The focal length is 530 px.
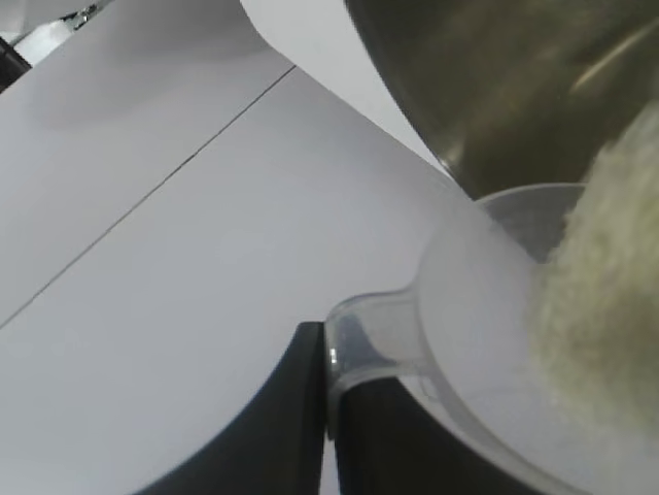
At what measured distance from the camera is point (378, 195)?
0.571m

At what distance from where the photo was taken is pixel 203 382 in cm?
54.2

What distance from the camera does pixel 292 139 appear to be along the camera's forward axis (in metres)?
0.619

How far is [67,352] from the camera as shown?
587 millimetres

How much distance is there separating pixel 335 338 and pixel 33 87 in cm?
78.5

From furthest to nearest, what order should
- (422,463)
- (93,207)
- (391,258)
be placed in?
(93,207) → (391,258) → (422,463)

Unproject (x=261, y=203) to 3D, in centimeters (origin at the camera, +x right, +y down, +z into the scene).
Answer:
(-8.4, -3.4, 59.9)

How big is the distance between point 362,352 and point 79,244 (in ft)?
2.016

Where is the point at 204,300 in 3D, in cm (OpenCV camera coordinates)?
(-14.2, 7.2, 57.3)

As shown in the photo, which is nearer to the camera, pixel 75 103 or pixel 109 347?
pixel 109 347

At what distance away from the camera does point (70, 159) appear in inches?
26.77

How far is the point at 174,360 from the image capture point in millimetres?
558

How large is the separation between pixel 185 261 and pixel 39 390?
8.10 inches

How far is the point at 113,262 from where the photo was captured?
2.014ft

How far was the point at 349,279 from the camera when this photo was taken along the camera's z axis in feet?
1.783

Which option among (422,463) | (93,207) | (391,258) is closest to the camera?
(422,463)

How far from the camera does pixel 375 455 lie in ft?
0.228

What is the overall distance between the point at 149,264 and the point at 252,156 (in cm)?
17.0

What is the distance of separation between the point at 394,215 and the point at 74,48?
1.707ft

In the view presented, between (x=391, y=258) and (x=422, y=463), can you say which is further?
(x=391, y=258)

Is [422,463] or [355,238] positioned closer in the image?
[422,463]

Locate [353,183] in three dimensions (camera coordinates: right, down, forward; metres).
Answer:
(0.019, -0.056, 0.582)

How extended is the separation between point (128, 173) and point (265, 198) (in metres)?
0.186
